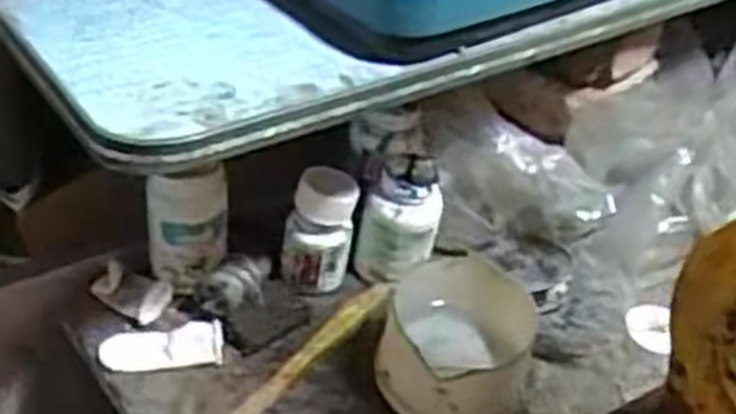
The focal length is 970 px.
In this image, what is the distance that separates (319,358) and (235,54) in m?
0.20

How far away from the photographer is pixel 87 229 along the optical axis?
61.2 centimetres

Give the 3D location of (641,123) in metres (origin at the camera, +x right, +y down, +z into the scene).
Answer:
(0.184, -0.056, 0.669)

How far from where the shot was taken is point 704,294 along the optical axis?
0.45 metres

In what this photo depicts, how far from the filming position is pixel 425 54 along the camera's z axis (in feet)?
1.70

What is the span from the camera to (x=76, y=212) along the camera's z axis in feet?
1.97

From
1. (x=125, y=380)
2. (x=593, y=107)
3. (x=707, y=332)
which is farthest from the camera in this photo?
(x=593, y=107)

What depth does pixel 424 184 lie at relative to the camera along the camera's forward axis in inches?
24.78

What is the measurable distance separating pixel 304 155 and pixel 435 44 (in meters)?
0.16

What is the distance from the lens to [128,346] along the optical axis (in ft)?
1.92

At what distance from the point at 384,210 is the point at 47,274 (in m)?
0.22

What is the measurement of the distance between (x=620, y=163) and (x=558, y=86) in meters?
0.07

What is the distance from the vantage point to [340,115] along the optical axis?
1.620 feet

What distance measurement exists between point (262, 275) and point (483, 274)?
0.465 ft

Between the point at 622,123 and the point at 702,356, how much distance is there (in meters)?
0.24

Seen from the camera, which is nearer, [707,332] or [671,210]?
[707,332]

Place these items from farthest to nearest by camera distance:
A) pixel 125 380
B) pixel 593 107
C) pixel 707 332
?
pixel 593 107
pixel 125 380
pixel 707 332

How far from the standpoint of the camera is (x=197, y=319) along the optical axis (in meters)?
0.60

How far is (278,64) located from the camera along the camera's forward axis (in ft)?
1.66

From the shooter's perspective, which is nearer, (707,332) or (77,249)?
(707,332)

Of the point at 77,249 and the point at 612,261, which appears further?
the point at 612,261

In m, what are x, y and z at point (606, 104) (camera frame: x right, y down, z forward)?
(0.159, -0.068, 0.662)

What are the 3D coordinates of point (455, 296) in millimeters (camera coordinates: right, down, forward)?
(54, 56, 608)
